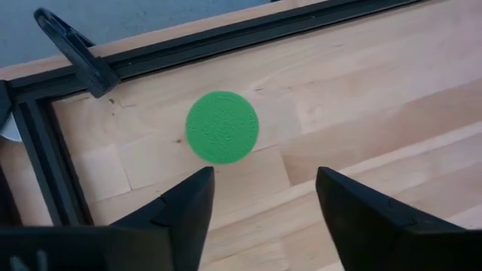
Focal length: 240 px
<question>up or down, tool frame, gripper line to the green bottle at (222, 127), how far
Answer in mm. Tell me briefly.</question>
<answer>About 11 mm up.</answer>
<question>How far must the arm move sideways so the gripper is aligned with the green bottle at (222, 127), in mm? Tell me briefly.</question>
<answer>That's 22 mm left.</answer>
